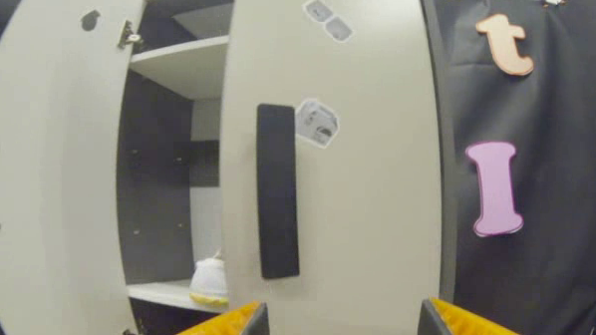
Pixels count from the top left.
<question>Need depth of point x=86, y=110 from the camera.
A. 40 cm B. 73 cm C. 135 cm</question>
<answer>A.</answer>
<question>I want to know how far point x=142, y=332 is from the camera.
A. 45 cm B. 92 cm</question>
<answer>A.</answer>
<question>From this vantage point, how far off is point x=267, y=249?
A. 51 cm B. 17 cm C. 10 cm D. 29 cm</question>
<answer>D.</answer>
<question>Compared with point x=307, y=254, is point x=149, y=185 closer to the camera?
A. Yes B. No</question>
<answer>B.</answer>
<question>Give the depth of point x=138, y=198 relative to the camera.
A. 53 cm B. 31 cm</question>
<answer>A.</answer>
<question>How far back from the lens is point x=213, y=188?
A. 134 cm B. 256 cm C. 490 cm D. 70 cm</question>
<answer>D.</answer>
